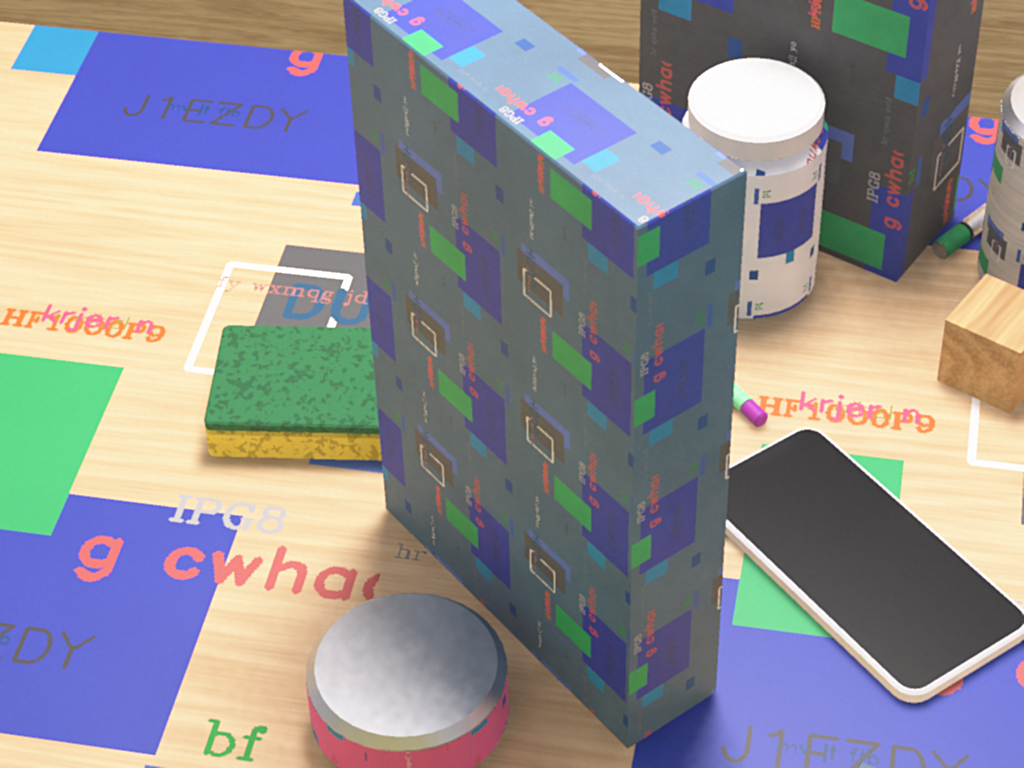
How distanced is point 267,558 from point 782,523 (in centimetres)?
23.6

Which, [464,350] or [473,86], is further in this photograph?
[464,350]

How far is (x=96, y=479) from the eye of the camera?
1140mm

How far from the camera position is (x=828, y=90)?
117.5cm

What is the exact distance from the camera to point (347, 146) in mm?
1317

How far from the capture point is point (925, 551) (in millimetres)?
1085

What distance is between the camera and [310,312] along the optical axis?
4.006 feet

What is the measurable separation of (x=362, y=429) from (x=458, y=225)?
222 mm

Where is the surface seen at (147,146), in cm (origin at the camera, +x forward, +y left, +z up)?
(132.1, 20.0, 13.0)

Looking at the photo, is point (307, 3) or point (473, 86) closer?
point (473, 86)

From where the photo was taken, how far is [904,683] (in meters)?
1.032

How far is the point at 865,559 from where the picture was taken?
108.3 centimetres

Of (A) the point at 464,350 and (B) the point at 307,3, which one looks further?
(B) the point at 307,3

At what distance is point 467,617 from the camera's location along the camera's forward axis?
3.374ft

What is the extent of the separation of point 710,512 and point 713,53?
0.333 meters

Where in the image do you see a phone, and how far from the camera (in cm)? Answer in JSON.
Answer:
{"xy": [867, 566], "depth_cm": 108.0}

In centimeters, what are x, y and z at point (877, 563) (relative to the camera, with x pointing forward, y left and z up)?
(108.1, -16.4, -8.1)

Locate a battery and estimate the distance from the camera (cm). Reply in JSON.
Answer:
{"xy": [959, 234], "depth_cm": 123.9}

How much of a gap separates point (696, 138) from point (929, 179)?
38.3 cm
